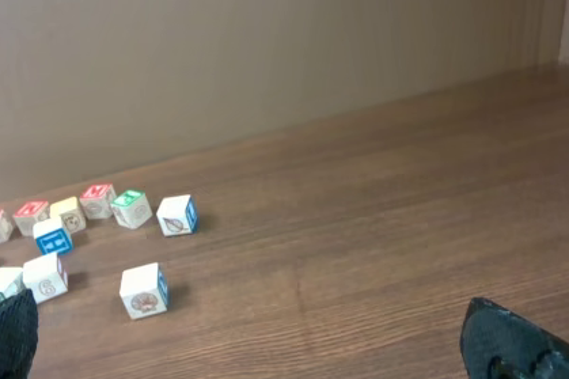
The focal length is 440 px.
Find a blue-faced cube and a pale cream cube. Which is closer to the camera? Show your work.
Blue-faced cube: at (53, 238), depth ~ 46.3 cm
Pale cream cube: at (143, 292), depth ~ 34.7 cm
Compare the depths: 34.7 < 46.3
Answer: pale cream cube
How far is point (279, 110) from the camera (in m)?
0.629
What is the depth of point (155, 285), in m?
0.348
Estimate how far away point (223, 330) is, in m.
0.329
